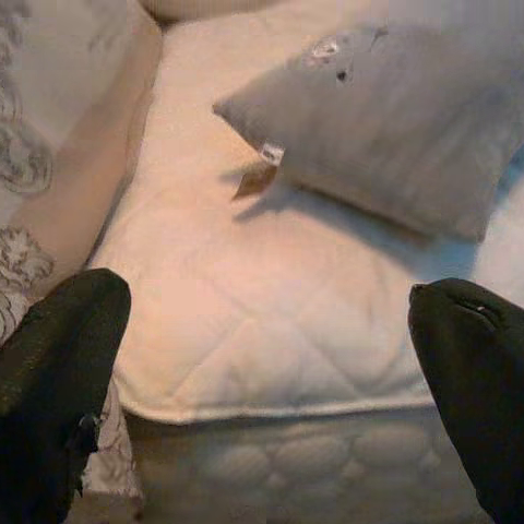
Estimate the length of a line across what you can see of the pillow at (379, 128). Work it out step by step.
True size ≈ 15.3 cm
Edge pixels: (351, 203), (420, 24)
Size in pixels = sqrt((420 - 351)^2 + (203 - 24)^2) = 192 px
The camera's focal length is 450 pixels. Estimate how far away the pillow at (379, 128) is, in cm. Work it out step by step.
Depth = focal length * true size / size in pixels = 450 * 15.3 / 192 = 35.9 cm
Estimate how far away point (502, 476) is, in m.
0.070
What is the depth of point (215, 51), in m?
0.882
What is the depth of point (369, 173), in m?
0.350
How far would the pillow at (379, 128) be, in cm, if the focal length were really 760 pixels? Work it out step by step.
Depth = focal length * true size / size in pixels = 760 * 15.3 / 192 = 60.6 cm
